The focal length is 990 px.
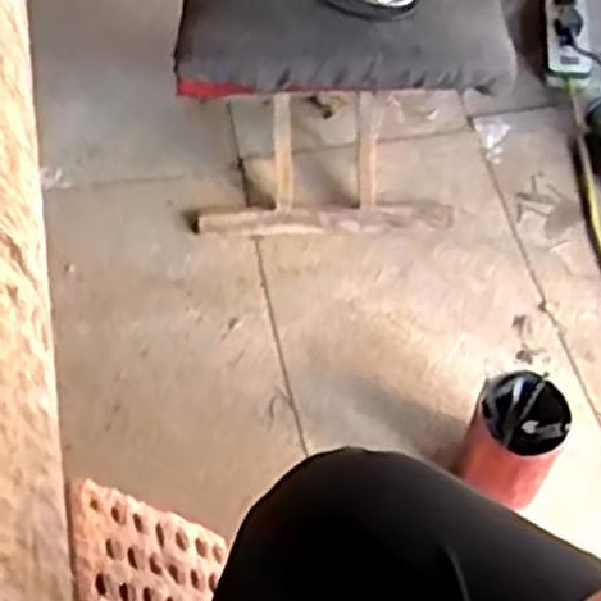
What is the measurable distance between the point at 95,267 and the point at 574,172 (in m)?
0.56

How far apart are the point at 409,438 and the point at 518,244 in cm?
27.6

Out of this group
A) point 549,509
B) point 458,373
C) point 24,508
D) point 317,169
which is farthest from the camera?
point 317,169

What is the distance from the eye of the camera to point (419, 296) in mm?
1102

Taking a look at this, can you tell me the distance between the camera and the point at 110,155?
1193 millimetres

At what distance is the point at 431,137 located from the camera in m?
1.24

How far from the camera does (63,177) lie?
1185 millimetres

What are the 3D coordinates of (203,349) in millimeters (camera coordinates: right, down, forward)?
(-106, 52, 1075)

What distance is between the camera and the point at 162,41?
1298 mm

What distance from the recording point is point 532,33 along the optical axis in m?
1.29

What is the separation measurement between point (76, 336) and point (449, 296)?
1.339 feet

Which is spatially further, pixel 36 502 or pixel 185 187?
pixel 185 187

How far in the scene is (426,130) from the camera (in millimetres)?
1238

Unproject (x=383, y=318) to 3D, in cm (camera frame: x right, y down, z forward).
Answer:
(9.0, 1.9, 108.8)

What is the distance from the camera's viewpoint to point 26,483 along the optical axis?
505 millimetres

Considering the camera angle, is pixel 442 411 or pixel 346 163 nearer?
pixel 442 411

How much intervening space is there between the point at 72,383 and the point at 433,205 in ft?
1.48

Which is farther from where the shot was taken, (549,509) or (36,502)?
(549,509)

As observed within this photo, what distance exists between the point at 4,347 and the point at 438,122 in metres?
0.83

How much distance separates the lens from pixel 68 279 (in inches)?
42.96

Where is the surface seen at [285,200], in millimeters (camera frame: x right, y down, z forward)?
(-18, -117, 1147)

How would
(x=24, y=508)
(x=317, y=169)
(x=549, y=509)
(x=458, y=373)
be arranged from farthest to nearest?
(x=317, y=169) > (x=458, y=373) > (x=549, y=509) > (x=24, y=508)

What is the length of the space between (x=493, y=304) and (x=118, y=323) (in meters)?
0.41
